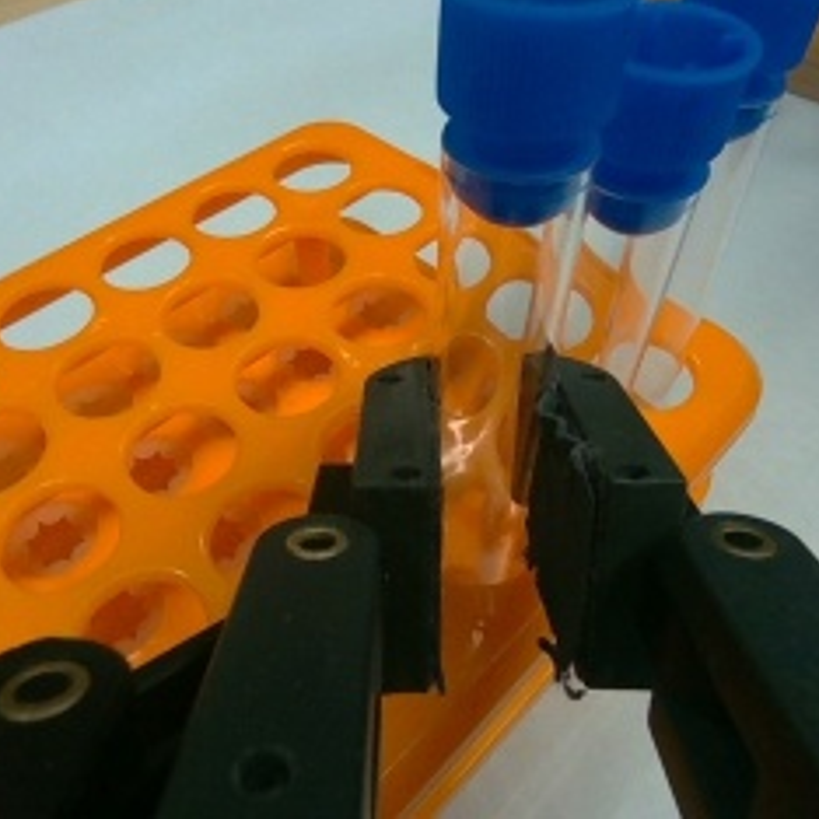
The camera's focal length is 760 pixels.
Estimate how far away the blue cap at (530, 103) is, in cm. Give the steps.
True size: about 1.2 cm
Endpoints: (442, 103), (614, 103)
Size in pixels = 614 - 442 = 172 px
Distance from the camera = focal length * true size / size in pixels = 760 * 1.2 / 172 = 5.3 cm
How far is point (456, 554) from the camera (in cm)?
9.3
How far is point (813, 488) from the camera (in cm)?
17.8
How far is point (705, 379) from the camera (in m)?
0.135
